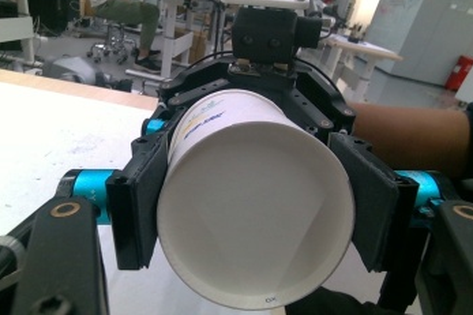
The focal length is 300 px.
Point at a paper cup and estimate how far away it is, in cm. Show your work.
Position in the image: (255, 209)
Edge pixels: (185, 283), (306, 133)
Span in the image = √((306 - 185)² + (283 - 133)²) = 193 px
True span ≈ 5.3 cm
Depth = focal length · true span / span in the image = 300 · 5.3 / 193 = 8.2 cm
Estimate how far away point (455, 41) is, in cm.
437.1
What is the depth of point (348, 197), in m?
0.080
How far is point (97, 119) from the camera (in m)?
0.429
